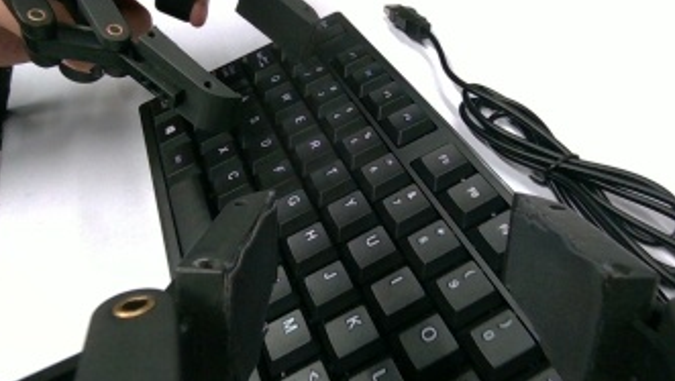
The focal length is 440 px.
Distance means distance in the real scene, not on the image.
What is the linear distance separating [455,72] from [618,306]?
189 millimetres

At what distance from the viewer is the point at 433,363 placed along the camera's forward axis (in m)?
0.127

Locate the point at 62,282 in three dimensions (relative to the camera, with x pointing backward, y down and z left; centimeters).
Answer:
(-20.2, 4.1, 12.4)

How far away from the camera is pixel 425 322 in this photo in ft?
0.442

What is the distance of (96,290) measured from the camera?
0.639ft

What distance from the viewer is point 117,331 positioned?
0.198ft

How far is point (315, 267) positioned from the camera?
6.23 inches

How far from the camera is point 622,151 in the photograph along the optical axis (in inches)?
7.11

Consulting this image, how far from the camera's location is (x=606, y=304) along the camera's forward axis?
0.064m

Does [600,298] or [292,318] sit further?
[292,318]

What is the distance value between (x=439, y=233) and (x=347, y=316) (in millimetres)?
42

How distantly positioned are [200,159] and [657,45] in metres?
0.230

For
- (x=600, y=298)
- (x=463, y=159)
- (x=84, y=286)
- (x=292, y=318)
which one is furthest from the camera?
(x=84, y=286)

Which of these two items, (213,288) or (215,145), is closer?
(213,288)

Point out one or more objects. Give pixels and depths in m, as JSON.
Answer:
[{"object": "black keyboard", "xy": [355, 178], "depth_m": 0.183}, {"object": "USB plug", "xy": [406, 15], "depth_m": 0.259}]

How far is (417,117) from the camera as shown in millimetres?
186

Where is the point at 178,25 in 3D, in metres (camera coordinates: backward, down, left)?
(-0.322, -0.119, 0.115)

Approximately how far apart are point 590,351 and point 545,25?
0.222 m
